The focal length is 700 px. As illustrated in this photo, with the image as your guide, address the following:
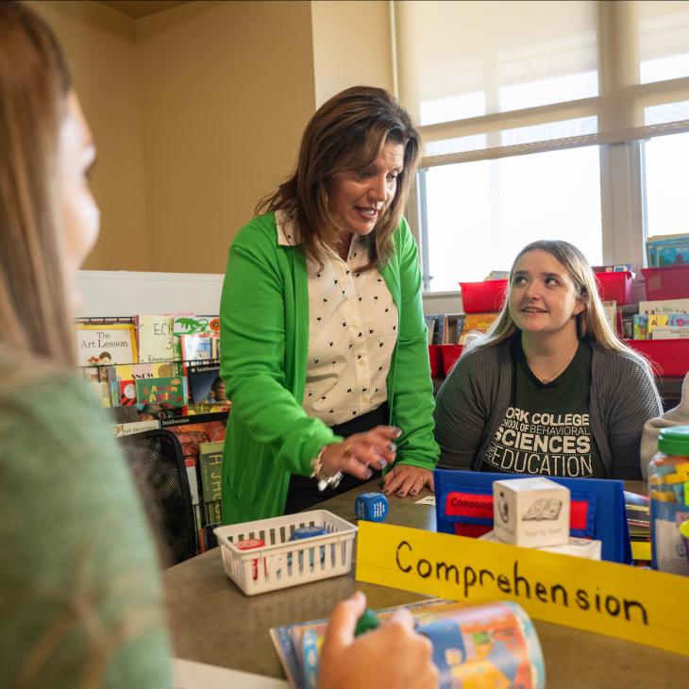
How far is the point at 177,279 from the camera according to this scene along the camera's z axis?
2.24 m

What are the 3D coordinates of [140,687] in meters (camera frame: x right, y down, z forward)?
(-0.12, 0.20, 0.40)

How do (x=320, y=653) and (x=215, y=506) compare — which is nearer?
(x=320, y=653)

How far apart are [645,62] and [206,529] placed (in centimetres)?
298

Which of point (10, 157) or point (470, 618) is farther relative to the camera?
point (470, 618)

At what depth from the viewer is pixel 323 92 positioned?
371 cm

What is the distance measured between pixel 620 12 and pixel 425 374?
272 centimetres

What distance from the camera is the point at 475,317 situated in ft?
9.52

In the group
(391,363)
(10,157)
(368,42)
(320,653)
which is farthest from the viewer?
(368,42)

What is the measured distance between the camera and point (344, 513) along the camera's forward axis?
124 cm

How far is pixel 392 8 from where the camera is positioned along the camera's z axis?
3.93 metres

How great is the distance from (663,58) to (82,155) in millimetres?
3484

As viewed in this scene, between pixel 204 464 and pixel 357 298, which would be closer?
pixel 357 298

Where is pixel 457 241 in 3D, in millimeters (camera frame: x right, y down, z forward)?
(637, -583, 3924)

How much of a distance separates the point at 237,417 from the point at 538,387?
805mm

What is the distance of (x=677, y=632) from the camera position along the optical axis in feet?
2.36

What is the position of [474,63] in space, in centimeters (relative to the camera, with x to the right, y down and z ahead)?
(70, -152, 375)

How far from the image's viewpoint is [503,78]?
3.67 m

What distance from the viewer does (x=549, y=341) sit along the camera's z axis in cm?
188

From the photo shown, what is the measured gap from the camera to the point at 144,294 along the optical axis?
6.92 ft

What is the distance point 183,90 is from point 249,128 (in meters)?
0.58

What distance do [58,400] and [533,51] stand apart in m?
3.73

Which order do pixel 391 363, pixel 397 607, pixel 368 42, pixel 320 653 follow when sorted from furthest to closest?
pixel 368 42 → pixel 391 363 → pixel 397 607 → pixel 320 653
